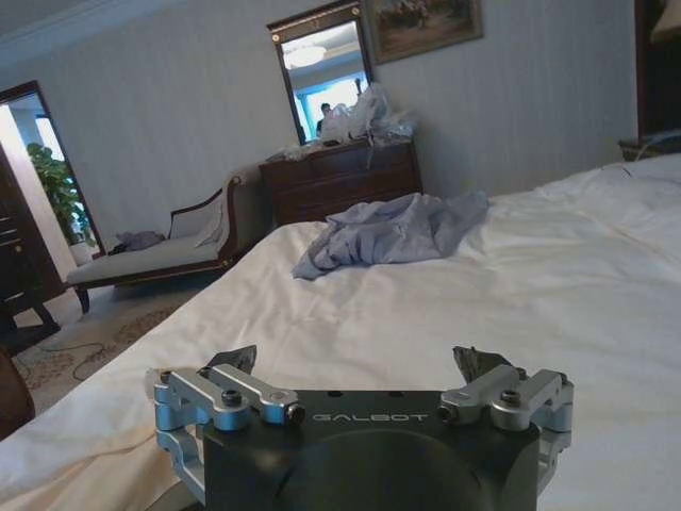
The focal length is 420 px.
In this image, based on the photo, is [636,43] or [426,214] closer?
[426,214]

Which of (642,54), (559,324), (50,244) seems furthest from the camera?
(50,244)

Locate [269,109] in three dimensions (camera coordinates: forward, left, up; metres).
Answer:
(3.502, 0.554, 1.256)

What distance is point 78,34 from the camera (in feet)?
11.92

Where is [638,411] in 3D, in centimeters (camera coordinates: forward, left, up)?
(41.0, -30.2, -15.3)

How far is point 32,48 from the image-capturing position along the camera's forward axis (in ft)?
12.34

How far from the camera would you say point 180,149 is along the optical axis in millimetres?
3782

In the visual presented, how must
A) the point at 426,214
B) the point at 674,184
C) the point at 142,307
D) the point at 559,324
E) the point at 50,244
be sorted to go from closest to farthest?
the point at 559,324, the point at 674,184, the point at 426,214, the point at 142,307, the point at 50,244

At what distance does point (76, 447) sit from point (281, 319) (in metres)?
0.38

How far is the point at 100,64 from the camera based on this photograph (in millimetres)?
3679

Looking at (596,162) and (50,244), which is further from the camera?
(50,244)

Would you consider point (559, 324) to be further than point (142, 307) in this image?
No

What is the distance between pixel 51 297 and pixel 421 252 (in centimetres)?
482.6

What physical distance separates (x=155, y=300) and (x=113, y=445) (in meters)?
3.21

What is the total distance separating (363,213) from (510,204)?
0.51 meters

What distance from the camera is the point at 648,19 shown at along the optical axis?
269.6 centimetres

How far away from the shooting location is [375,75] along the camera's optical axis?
3252 mm

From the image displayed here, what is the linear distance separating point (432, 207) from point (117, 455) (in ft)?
3.20

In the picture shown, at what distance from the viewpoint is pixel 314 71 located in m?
3.30

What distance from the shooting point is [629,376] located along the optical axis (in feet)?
1.50

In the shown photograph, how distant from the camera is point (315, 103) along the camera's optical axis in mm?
3379

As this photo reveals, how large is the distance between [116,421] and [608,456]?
2.052 feet

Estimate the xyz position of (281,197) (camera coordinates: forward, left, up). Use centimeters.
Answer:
(322.5, 41.8, 46.9)
